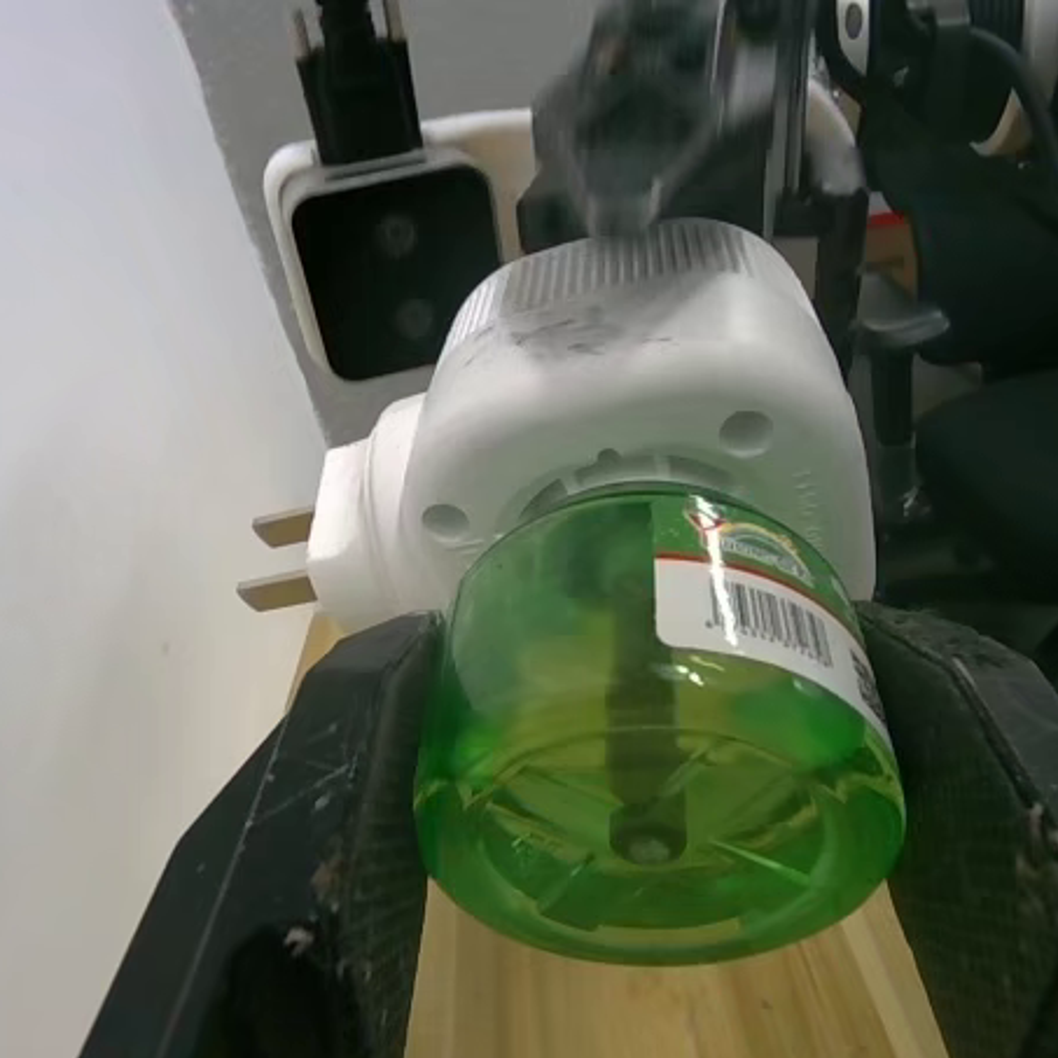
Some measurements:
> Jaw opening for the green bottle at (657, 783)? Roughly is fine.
~4cm
